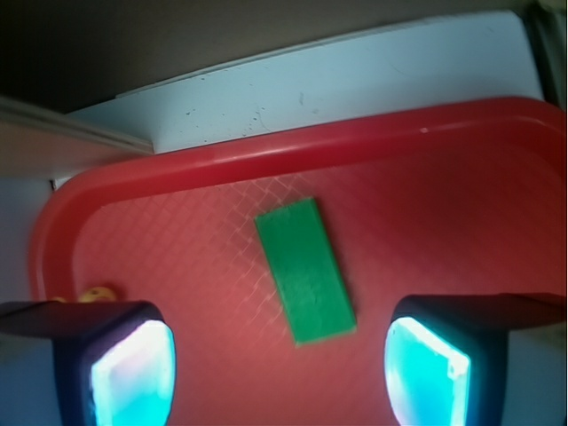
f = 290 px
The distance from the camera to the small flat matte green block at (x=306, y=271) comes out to 138 mm.
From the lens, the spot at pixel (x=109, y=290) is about 171 mm away.
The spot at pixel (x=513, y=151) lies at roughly 126 mm from the camera.
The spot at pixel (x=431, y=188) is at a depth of 135 mm.
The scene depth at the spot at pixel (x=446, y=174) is 133 mm.
